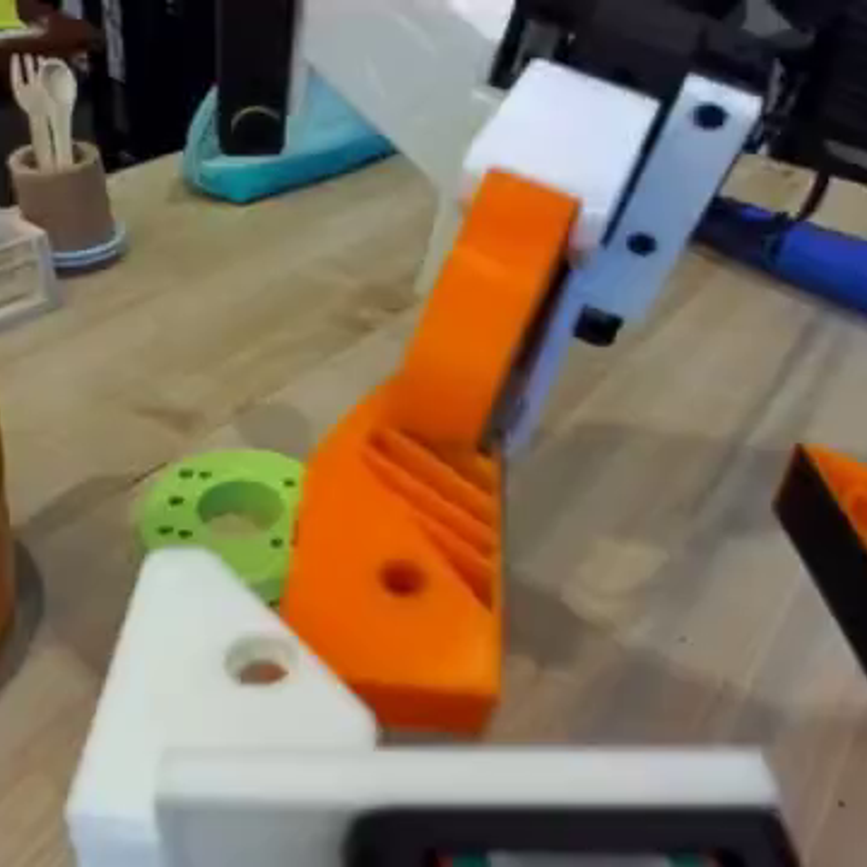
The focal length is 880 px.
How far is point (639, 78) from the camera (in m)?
0.205
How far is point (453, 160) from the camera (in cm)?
26.5
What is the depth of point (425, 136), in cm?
27.2
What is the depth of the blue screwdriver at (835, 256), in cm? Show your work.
Real span ≈ 4.4 cm
Endpoints: (821, 295), (844, 235)
Span in pixels = √((844 − 821)² + (295 − 235)²) = 64 px
Depth = focal length × real span / span in pixels = 880 × 4.4 / 64 = 60.5 cm
